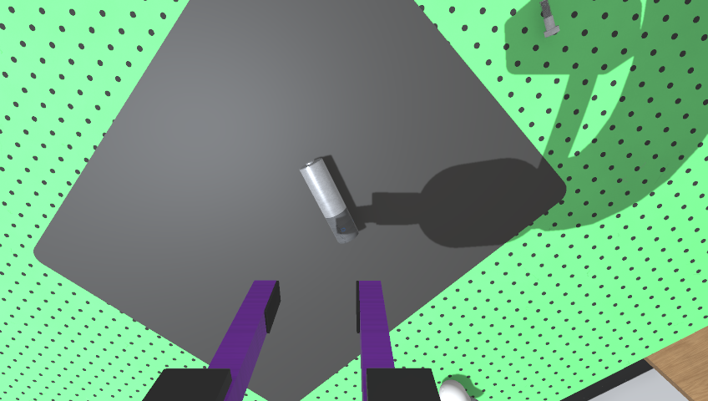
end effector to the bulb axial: 70 mm
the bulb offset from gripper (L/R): right 116 mm
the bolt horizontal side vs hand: right
